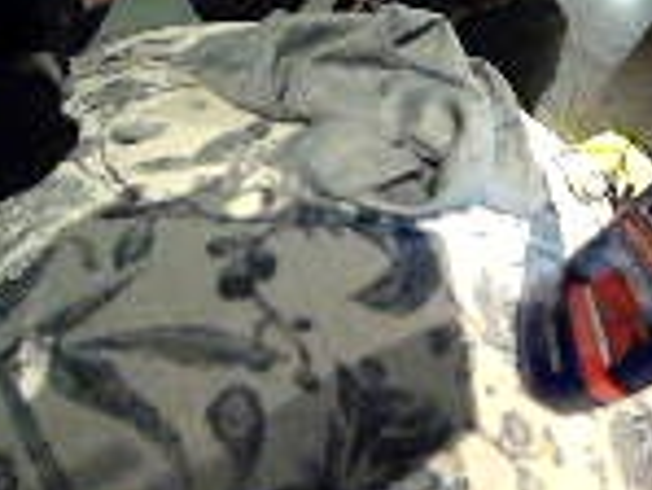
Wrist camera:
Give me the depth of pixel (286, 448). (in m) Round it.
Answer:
0.11 m.
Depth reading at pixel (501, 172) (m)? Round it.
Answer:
0.26 m.
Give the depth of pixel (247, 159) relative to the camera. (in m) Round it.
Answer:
0.20 m.
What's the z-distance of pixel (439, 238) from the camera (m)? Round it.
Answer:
0.21 m.
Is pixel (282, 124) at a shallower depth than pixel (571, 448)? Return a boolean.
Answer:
False
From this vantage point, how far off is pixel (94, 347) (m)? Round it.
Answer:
0.11 m.
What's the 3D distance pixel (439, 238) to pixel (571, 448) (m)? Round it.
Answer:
0.14 m.
